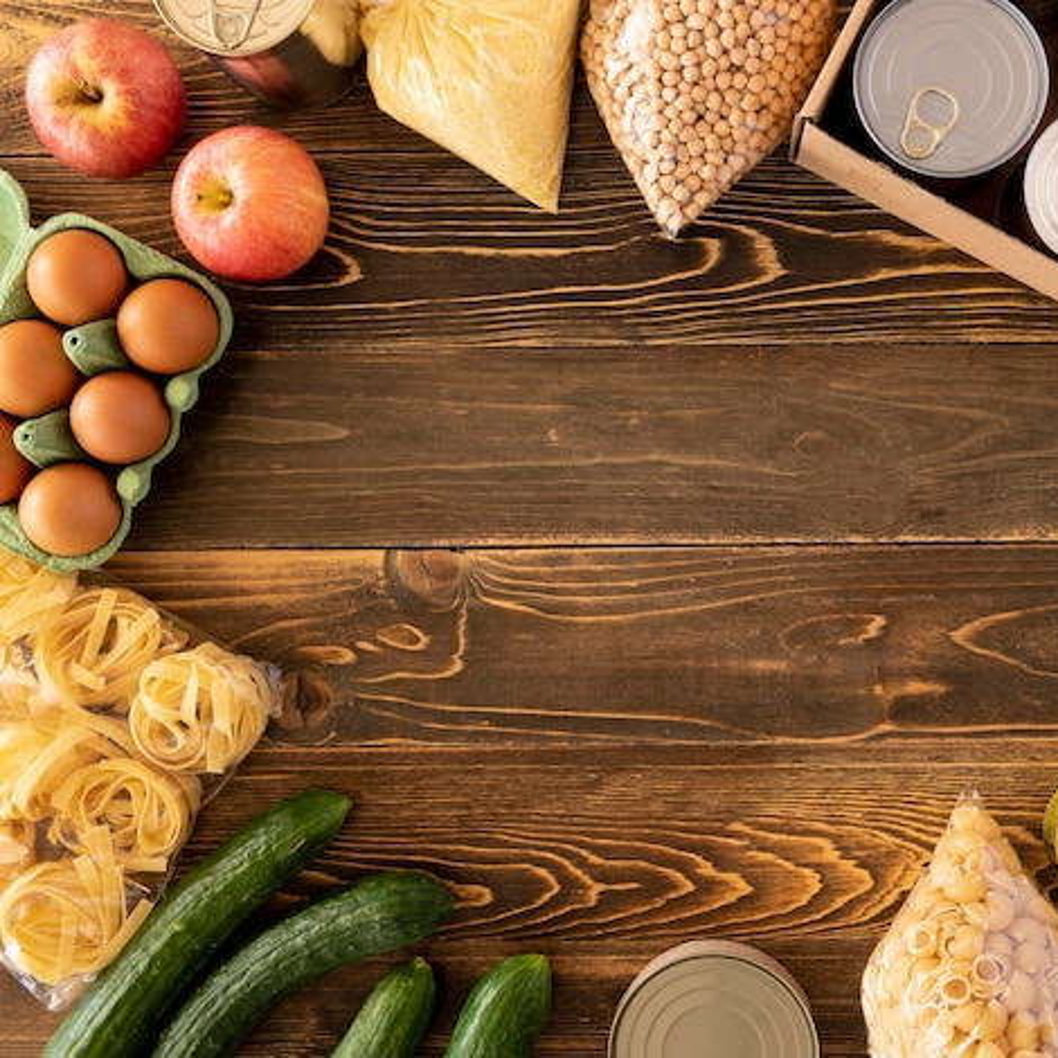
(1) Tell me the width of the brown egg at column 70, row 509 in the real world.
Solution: 43 mm
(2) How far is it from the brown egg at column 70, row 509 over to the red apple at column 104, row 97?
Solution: 184 mm
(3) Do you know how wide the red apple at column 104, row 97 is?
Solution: 72 mm
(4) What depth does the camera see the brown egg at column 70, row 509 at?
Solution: 812 mm
